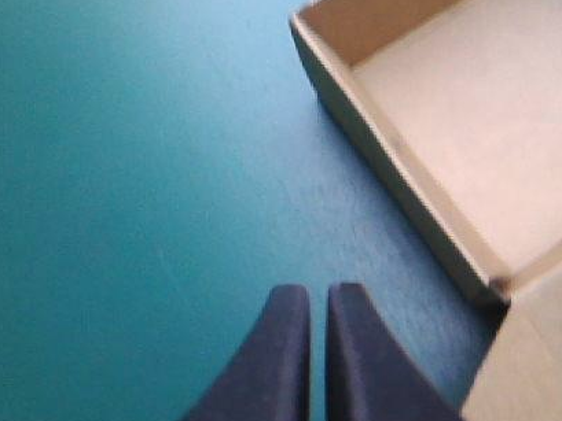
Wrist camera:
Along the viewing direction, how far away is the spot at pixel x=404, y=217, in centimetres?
42.4 centimetres
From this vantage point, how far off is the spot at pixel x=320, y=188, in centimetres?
43.9 centimetres
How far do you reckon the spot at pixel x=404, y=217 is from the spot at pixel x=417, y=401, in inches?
13.7 inches
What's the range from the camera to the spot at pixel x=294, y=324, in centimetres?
10.1 centimetres
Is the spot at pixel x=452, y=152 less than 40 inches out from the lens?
yes
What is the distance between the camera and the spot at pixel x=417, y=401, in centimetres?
8.1 centimetres
